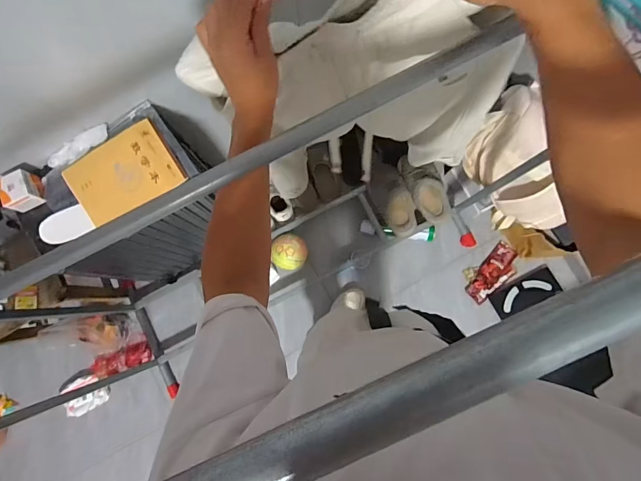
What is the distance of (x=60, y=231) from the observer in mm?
904

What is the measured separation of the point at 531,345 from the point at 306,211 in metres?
1.452

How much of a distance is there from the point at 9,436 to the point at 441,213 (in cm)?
202.9

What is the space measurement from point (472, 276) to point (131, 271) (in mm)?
1356

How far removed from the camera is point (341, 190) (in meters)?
1.566

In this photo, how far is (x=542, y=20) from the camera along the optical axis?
1.100ft

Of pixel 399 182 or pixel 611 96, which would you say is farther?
pixel 399 182

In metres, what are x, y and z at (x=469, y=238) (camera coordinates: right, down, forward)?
(0.606, -0.006, 1.612)

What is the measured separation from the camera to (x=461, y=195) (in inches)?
63.57

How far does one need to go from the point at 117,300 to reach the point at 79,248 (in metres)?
1.229

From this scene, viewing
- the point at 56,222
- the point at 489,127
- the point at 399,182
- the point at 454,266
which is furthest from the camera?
the point at 454,266

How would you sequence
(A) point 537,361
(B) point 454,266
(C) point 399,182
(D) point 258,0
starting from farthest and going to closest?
(B) point 454,266 → (C) point 399,182 → (D) point 258,0 → (A) point 537,361

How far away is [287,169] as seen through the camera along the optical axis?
1.266 meters

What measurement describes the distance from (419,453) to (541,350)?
100 millimetres

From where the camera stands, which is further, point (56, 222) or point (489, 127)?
point (489, 127)

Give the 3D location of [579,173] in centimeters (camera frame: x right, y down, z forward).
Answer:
(21.7, -5.6, 34.0)

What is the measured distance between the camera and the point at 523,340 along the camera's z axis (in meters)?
0.189

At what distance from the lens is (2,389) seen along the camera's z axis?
1.562 metres

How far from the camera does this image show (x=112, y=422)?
5.100 feet

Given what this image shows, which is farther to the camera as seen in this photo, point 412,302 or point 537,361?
point 412,302

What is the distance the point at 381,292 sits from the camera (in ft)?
5.204

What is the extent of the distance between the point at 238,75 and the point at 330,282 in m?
1.220

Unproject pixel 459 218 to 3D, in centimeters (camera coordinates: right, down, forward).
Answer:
(55.8, -8.9, 159.3)
